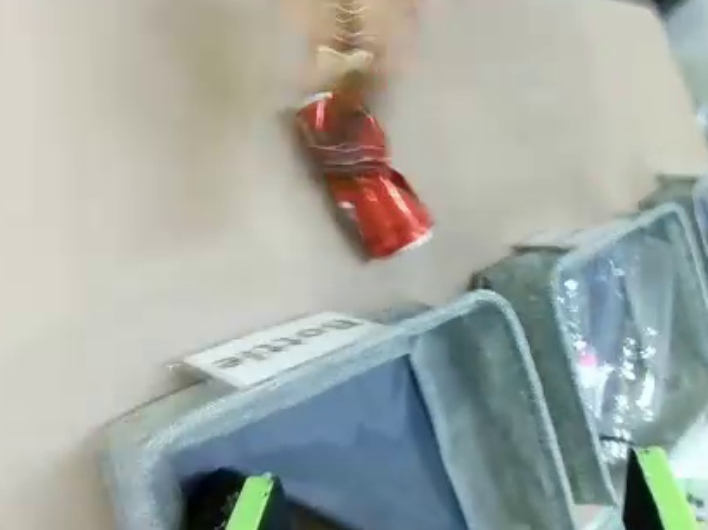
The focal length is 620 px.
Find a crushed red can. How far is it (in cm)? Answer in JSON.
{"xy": [341, 137], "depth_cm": 42.5}
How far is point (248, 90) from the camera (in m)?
0.426
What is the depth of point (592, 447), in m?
0.477
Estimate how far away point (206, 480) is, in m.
0.365
